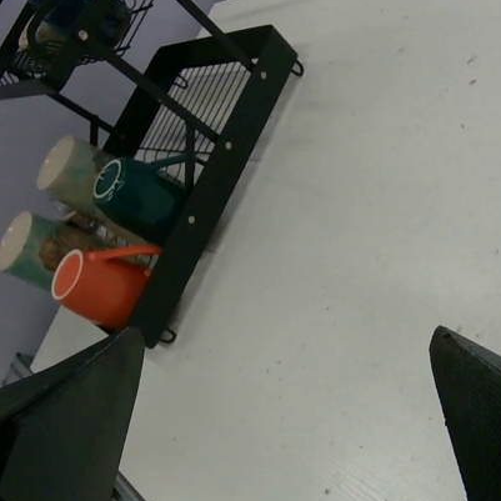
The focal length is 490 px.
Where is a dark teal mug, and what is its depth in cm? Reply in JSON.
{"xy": [138, 199], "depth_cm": 51.6}
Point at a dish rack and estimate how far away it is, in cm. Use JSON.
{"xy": [201, 103], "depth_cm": 71.0}
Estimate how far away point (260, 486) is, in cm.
41.6
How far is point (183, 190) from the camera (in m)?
0.550
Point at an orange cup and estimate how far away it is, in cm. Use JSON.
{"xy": [94, 284], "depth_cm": 50.8}
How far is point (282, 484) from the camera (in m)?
0.403
